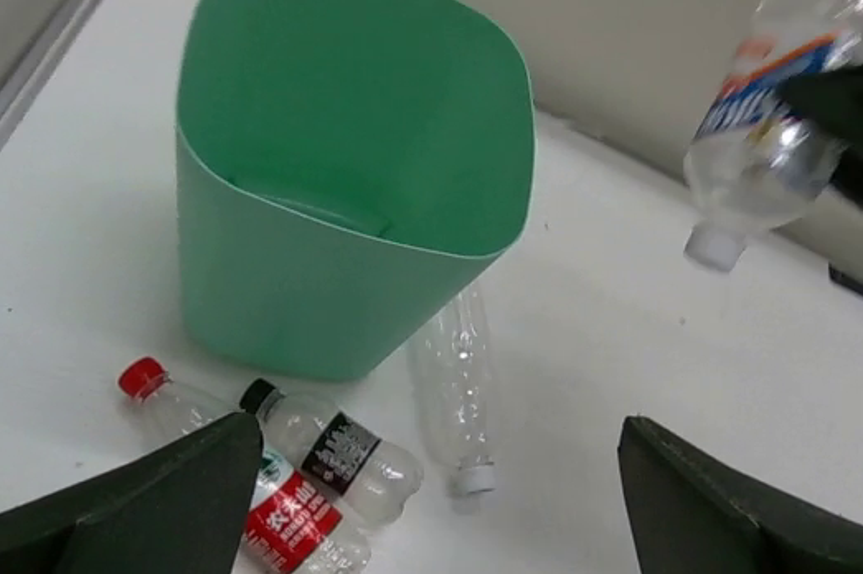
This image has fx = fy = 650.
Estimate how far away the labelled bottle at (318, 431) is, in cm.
52.1
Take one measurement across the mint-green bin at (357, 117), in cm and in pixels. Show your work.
Real size ≈ 21.1 cm
Edge pixels: (177, 166), (532, 166)
Apparent size = 532 − 177 = 355 px
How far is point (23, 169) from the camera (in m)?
0.53
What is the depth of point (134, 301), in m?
0.53
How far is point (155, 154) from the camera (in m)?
0.58
